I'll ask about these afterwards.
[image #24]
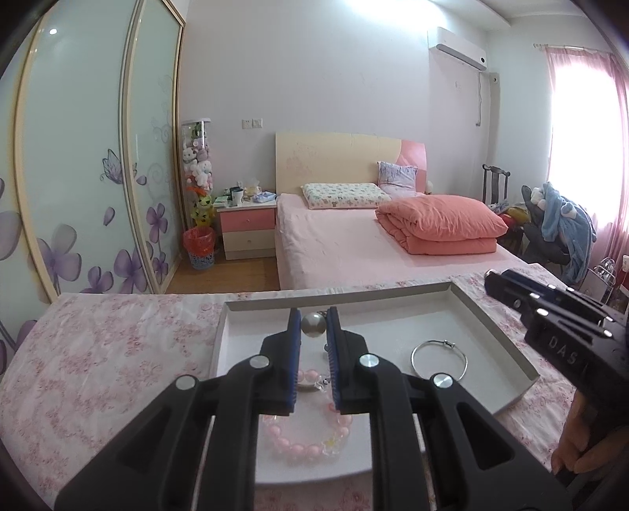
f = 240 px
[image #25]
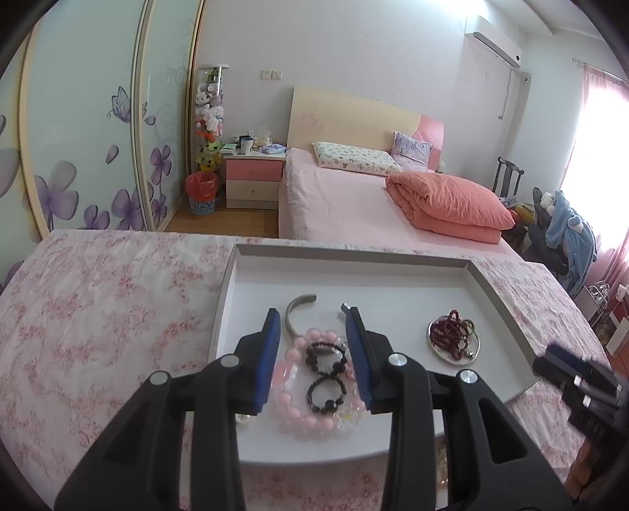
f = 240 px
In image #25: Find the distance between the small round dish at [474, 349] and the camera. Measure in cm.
21.7 centimeters

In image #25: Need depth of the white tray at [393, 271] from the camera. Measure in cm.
29.6 centimeters

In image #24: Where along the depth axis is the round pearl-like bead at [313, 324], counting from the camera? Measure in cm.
12.5 centimeters

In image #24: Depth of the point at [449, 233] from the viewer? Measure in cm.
109.2 centimeters

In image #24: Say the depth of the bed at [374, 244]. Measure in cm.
127.2 centimeters

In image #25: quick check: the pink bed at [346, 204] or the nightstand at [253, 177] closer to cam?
the pink bed

